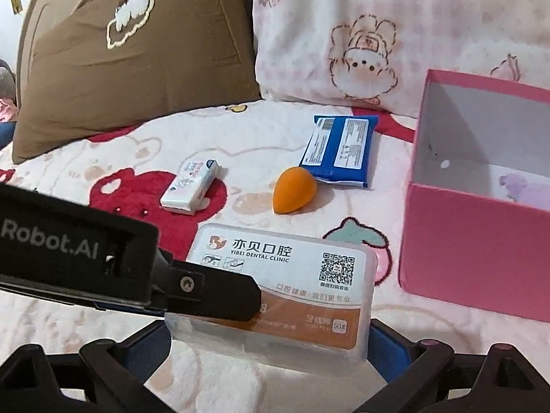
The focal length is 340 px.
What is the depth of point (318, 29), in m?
0.397
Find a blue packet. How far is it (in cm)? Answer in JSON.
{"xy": [335, 155], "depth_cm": 35.5}
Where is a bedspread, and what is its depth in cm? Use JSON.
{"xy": [121, 172], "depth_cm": 47.2}
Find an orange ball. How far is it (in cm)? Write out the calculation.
Location: (295, 188)
Opposite edges: (273, 190), (316, 190)
Size in the image = 316 - 273 = 43 px
Real size ≈ 4.3 cm
Distance = focal length × real size / size in the image = 340 × 4.3 / 43 = 34.0 cm
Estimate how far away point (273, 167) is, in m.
0.396
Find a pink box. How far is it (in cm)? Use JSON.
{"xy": [491, 139], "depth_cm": 29.4}
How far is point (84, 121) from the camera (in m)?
0.570
